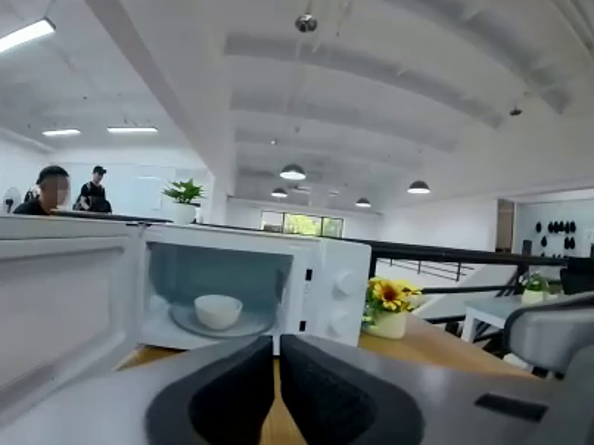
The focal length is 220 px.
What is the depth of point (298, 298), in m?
0.42
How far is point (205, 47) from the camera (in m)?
2.19
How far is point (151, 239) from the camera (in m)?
0.38
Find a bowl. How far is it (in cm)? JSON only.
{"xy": [217, 313], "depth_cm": 42.8}
